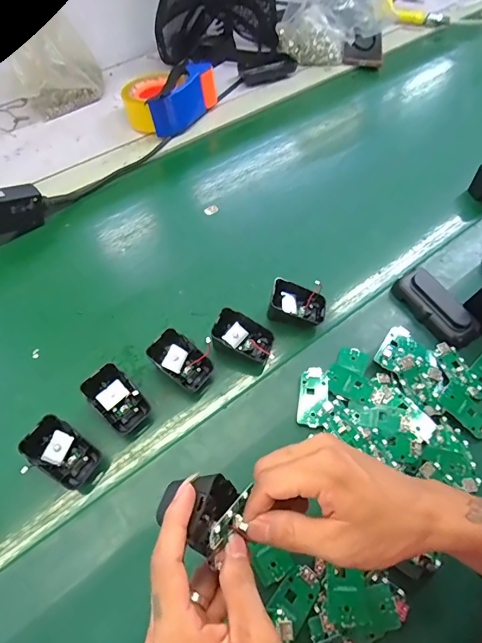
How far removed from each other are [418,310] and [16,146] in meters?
0.660

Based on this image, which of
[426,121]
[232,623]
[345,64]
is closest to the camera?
[232,623]

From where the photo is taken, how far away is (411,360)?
1.497ft

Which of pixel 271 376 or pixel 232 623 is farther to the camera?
pixel 271 376

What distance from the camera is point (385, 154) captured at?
1010 mm

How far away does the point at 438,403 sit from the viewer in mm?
438

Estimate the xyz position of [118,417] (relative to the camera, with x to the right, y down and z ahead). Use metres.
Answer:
(-0.128, 0.100, 0.432)

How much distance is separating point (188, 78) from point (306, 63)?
10.82 inches

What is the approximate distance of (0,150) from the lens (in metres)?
0.670

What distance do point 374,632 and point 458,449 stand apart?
0.616ft

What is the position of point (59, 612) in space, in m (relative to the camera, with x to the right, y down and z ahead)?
(-0.146, 0.234, 0.334)

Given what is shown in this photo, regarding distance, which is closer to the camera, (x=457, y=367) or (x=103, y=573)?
(x=103, y=573)

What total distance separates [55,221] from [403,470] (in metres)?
0.543

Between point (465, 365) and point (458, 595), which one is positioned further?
point (465, 365)

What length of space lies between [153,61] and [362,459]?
0.861m

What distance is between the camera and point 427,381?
1.466 feet

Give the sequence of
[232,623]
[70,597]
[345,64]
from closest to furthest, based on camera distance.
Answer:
[232,623]
[70,597]
[345,64]

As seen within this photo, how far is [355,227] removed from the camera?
0.708m

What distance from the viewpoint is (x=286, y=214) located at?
678 millimetres

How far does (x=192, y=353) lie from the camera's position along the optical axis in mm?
463

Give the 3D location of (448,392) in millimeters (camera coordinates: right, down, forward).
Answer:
(221, 76, 444)

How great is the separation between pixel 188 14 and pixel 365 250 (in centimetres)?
55.8

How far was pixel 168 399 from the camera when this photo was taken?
455 mm
